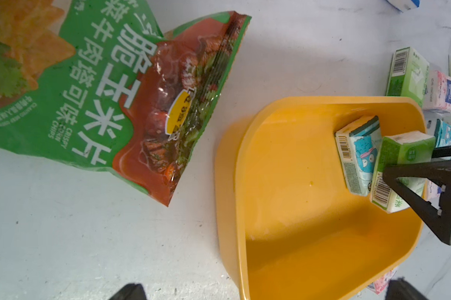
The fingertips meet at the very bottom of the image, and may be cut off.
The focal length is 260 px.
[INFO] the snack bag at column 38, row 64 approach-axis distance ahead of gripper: 59 millimeters.
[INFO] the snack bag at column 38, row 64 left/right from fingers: Left by 102 millimeters.
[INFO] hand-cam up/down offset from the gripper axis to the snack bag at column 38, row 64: Up by 67 millimeters.
